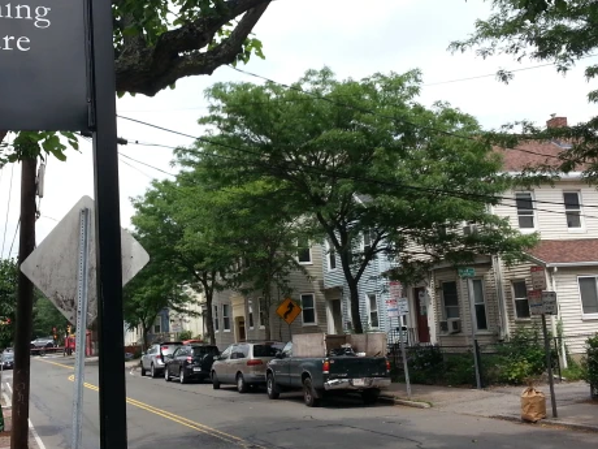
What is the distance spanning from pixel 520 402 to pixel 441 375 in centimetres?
663

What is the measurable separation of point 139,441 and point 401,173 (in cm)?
1056

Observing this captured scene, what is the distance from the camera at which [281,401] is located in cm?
2298

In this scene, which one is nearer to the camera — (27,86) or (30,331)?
(27,86)

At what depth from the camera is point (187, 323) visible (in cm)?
6290

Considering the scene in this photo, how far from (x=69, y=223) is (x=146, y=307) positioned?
4289 cm

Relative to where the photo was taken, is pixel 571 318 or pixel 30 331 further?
pixel 571 318

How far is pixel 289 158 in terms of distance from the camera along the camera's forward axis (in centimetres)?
2456

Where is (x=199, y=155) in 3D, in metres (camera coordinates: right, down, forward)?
(-3.06, -2.12, 25.36)

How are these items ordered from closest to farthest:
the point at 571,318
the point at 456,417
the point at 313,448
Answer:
1. the point at 313,448
2. the point at 456,417
3. the point at 571,318

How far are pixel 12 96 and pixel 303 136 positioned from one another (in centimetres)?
1904

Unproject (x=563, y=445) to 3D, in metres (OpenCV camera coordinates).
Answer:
(4.17, 3.49, 13.39)

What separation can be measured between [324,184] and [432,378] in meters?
6.77

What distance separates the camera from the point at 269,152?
957 inches

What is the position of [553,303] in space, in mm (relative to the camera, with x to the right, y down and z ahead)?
(5011, 1561, 16663)

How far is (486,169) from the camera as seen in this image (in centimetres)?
2297

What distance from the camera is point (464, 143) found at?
22817 mm

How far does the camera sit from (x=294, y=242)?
112 feet

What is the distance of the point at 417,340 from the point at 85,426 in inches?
586

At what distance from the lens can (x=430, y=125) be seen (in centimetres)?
2369

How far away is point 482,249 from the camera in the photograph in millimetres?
24274

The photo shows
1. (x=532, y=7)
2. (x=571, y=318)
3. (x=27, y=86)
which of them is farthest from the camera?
(x=571, y=318)

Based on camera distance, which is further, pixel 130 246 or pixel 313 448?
pixel 313 448
